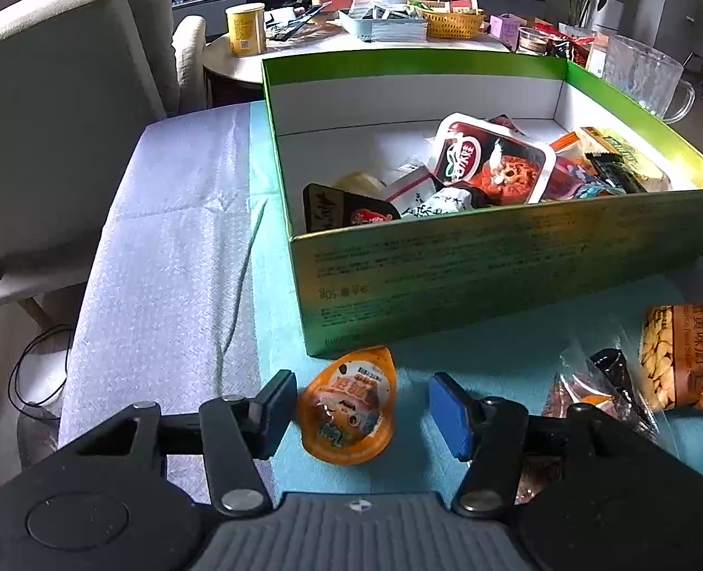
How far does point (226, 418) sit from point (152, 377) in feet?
0.33

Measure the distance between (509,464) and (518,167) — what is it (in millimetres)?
177

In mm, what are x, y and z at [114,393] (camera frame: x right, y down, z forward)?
(-110, 50, 160)

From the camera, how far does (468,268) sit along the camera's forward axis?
156 millimetres

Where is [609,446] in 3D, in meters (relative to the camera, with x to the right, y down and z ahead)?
(0.055, 0.035, 0.069)

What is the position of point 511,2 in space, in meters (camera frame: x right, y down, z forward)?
(1.066, -1.914, 2.091)

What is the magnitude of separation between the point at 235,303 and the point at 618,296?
0.21 meters

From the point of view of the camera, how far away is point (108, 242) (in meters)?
0.23

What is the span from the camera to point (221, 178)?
0.27 m

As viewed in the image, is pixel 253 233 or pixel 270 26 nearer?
pixel 253 233

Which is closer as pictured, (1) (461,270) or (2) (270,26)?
(1) (461,270)

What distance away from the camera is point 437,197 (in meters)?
0.19

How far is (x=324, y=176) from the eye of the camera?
0.882 feet

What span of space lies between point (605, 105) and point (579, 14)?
315.2 centimetres

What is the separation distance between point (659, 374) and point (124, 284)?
0.936 ft

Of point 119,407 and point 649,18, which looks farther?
point 649,18

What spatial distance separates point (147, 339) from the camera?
0.18 metres

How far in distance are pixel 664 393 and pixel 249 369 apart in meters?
0.19

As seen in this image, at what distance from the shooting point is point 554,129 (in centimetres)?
33.3

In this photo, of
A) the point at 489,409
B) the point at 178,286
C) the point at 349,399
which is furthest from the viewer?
the point at 178,286

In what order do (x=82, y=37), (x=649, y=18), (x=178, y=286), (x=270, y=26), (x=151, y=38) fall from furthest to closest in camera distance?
(x=649, y=18)
(x=270, y=26)
(x=151, y=38)
(x=82, y=37)
(x=178, y=286)

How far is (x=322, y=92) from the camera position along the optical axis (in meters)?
0.29

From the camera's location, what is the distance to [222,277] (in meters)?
0.21
